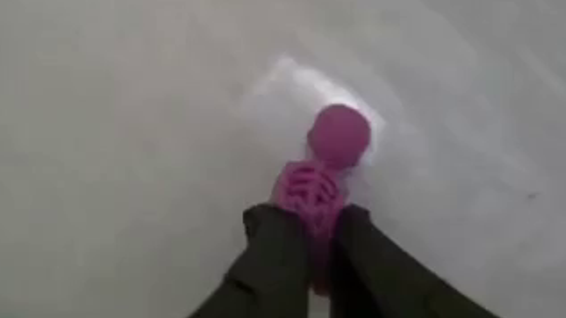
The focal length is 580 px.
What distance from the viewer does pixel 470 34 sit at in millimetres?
120

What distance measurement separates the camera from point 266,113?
120mm

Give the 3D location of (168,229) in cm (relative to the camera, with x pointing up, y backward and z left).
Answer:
(-1.4, -11.8, 2.3)

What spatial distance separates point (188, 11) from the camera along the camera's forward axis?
0.400 ft

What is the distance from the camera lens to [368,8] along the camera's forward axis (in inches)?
4.77

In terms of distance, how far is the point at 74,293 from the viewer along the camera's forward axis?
0.117m

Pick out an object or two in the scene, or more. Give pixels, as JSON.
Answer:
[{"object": "purple trinket", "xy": [324, 167]}]

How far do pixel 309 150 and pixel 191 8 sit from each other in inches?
1.55

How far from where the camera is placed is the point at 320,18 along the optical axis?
0.398ft

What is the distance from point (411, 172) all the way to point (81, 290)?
0.071m

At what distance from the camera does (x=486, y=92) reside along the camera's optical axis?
119mm

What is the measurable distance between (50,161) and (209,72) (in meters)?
0.038

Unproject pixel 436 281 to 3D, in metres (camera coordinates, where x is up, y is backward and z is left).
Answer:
(-0.016, -0.076, -0.020)

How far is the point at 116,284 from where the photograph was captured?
11.7cm

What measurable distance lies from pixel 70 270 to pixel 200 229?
2.8 cm
